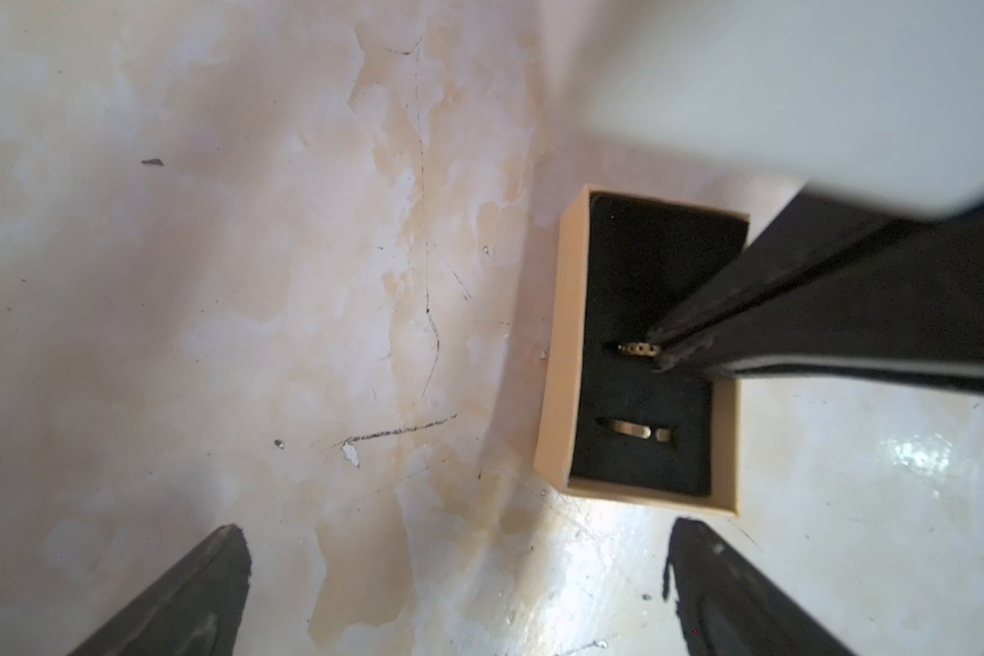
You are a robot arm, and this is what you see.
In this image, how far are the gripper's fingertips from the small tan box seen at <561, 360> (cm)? It measures 5.8cm.
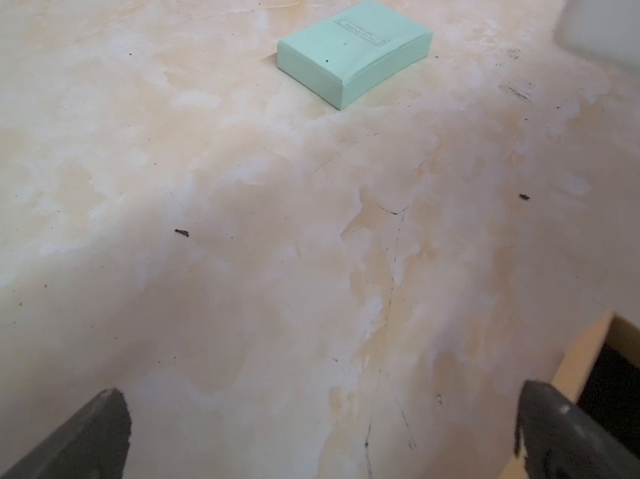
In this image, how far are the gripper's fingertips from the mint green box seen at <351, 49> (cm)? It measures 17.6cm.
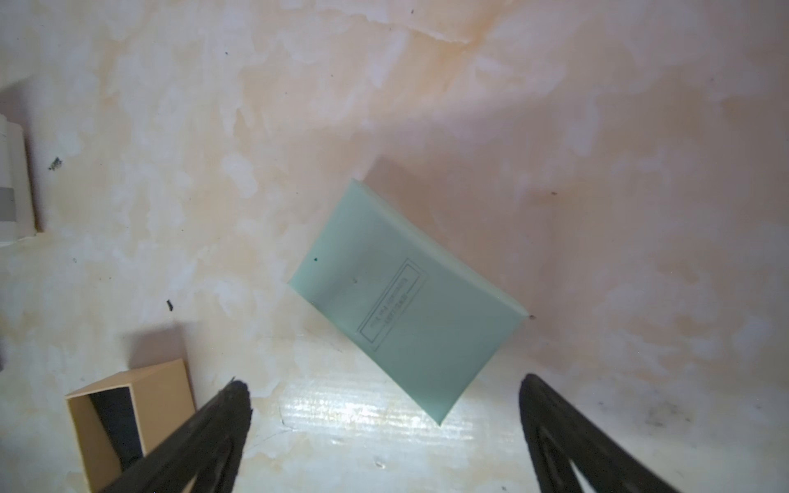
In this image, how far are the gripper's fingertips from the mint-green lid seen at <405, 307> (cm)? It measures 3.5cm.
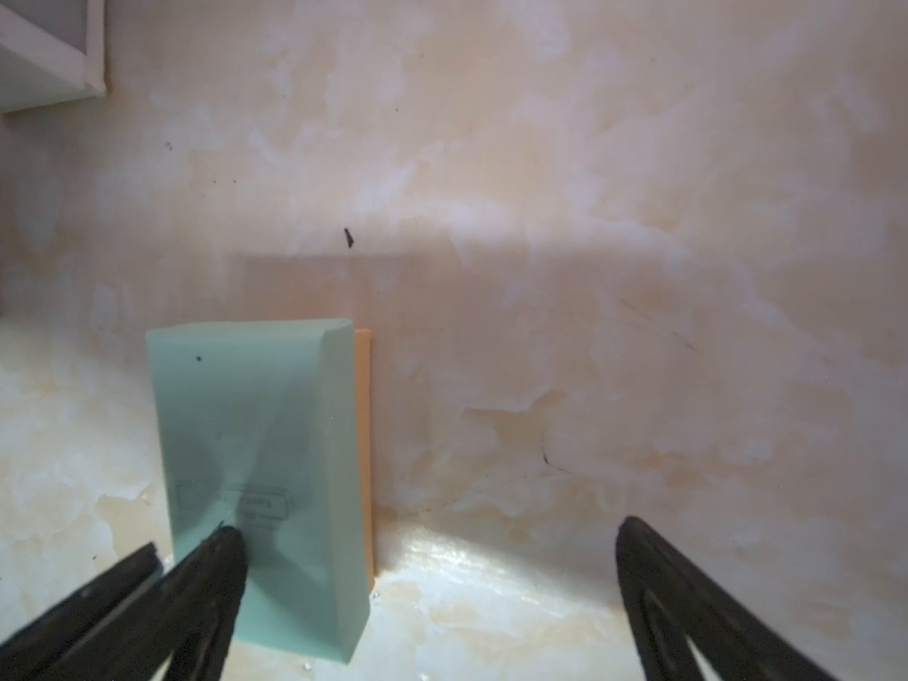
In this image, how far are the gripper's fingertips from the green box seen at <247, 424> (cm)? It measures 5.3cm.
